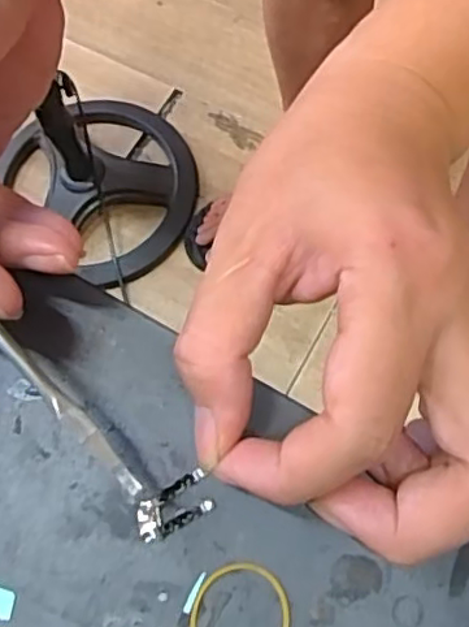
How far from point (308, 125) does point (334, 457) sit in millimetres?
103

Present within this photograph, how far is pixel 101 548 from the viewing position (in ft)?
0.723

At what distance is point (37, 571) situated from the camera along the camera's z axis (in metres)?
0.220

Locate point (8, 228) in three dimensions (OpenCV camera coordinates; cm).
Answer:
(-6.9, -2.7, 22.5)

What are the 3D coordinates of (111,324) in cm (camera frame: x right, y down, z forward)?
(-4.1, 0.3, 24.4)

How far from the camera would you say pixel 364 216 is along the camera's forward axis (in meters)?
0.192

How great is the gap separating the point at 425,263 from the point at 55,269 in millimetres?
109

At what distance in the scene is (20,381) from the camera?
23.9 centimetres

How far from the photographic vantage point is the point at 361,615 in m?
0.209

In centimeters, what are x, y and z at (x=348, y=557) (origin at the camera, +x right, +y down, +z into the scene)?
(3.3, 6.9, 21.4)

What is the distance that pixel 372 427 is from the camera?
0.187m

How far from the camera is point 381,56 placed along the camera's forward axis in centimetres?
23.9

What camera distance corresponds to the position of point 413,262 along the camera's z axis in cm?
18.7

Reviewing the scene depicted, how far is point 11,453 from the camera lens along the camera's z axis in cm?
23.2
